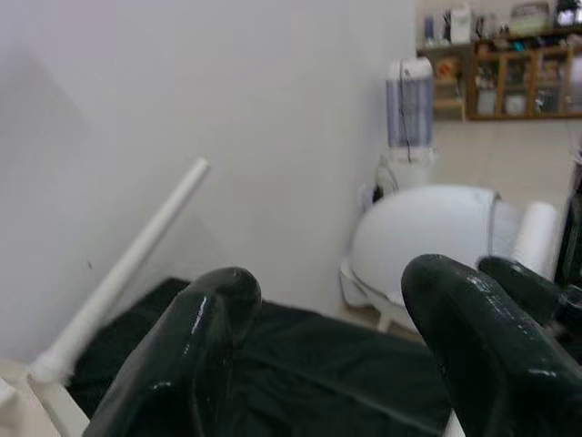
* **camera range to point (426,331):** 9.2 cm
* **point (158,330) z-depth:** 7.1 cm
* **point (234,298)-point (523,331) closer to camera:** point (523,331)
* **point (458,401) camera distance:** 7.7 cm
